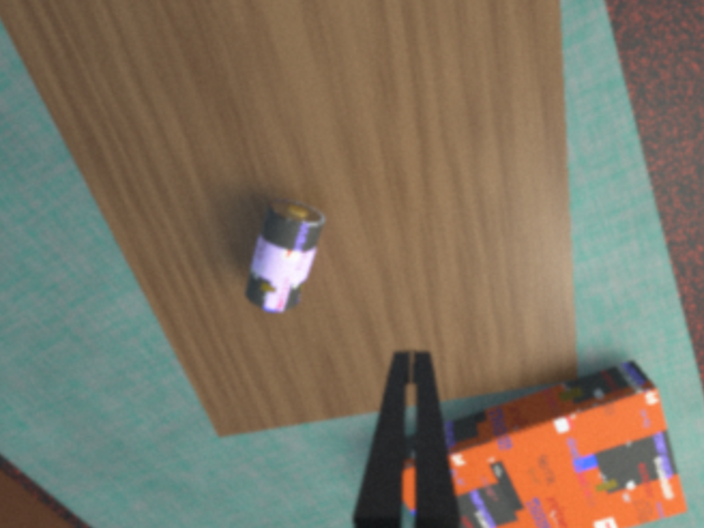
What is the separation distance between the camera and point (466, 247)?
24.2cm

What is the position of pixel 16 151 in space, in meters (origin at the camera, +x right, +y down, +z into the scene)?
(-0.193, -0.070, 0.264)

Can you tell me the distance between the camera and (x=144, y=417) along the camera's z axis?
0.346 metres

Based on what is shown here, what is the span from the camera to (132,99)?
0.238 meters

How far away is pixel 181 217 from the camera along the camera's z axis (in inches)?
10.42

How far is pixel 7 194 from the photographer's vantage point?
0.909ft

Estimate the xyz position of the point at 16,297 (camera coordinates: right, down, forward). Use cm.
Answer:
(-22.2, 2.0, 31.1)

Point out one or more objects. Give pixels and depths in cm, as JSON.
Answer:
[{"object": "book", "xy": [563, 460], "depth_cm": 27.0}, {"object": "battery", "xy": [284, 254], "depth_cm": 22.7}]

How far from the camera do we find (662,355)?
0.253 m

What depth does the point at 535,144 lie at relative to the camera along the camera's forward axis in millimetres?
207

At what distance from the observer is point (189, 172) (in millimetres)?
251
